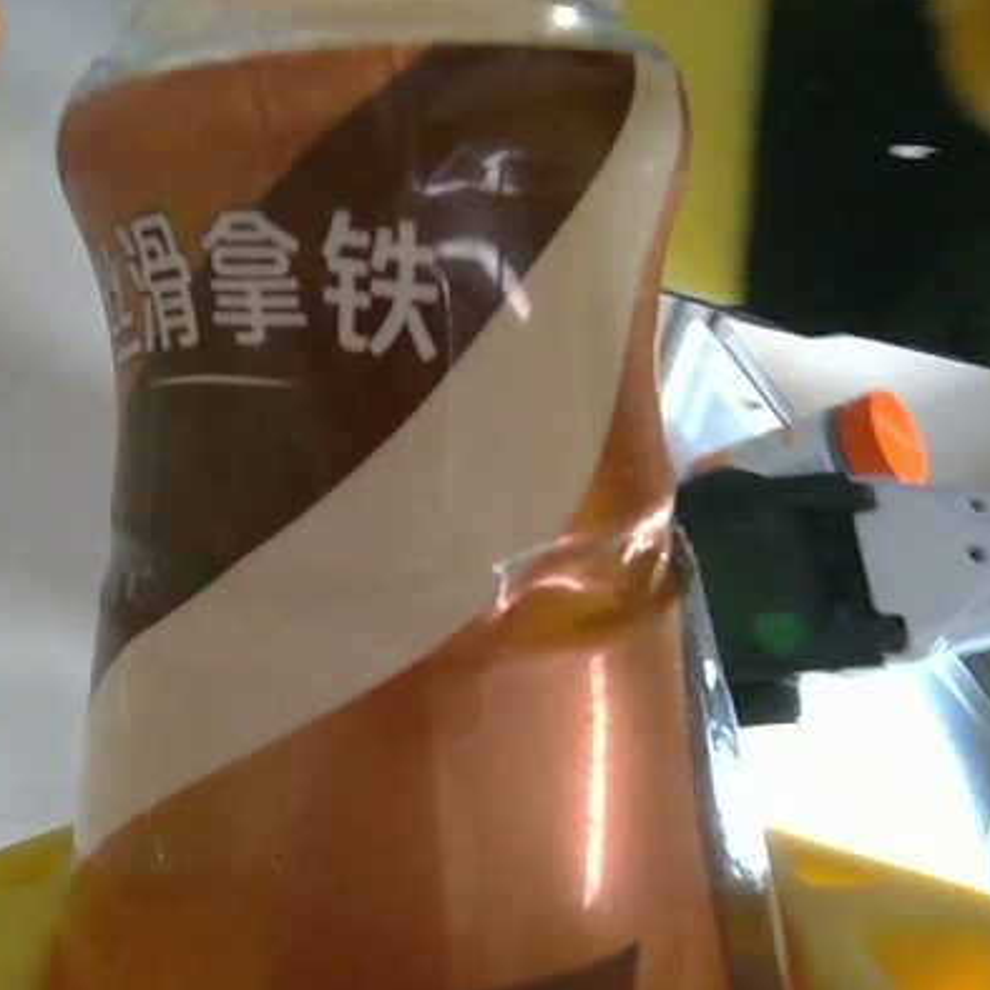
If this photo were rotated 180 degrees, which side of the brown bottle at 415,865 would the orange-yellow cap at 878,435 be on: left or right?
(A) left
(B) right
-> A
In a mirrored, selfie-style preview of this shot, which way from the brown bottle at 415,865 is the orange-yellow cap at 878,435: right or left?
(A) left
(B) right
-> A
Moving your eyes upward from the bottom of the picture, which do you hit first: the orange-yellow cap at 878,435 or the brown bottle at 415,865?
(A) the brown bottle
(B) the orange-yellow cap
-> A
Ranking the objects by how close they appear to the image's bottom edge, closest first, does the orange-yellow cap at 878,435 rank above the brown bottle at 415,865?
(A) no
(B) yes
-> A
